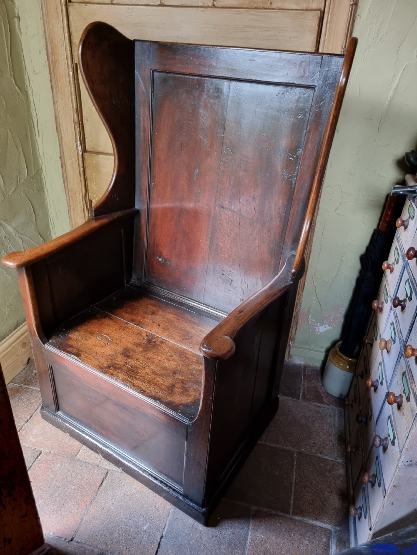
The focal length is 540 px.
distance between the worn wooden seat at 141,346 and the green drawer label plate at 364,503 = 75 cm
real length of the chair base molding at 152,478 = 62 cm
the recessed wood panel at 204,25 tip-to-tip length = 77 cm
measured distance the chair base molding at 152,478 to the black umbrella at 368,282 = 94 cm
